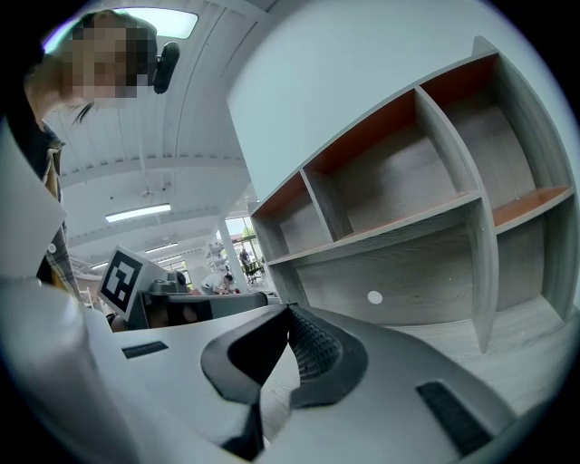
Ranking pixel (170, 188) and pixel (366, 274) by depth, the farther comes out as pixel (170, 188).
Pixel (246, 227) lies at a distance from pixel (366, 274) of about 4.25 metres.
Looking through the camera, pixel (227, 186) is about 2.90 metres away.
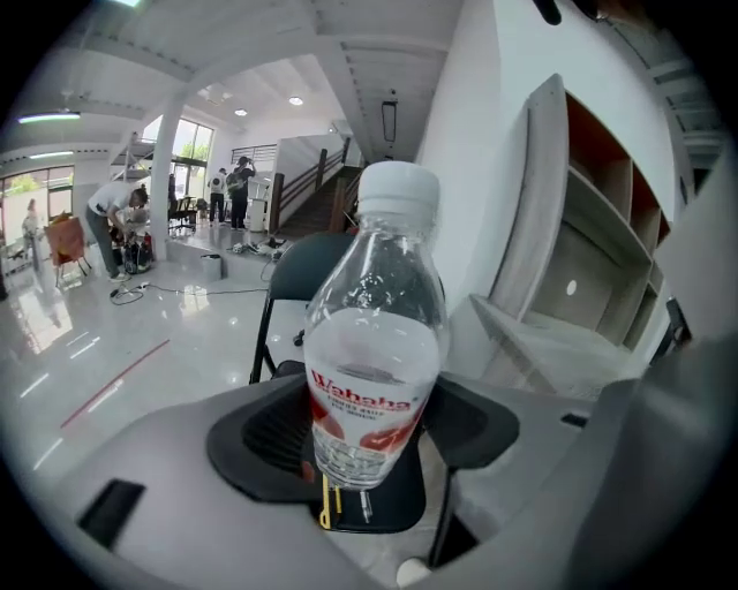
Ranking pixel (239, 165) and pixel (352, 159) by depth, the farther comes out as pixel (352, 159).
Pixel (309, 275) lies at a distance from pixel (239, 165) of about 4.27 metres.
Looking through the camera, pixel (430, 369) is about 0.06 metres away.
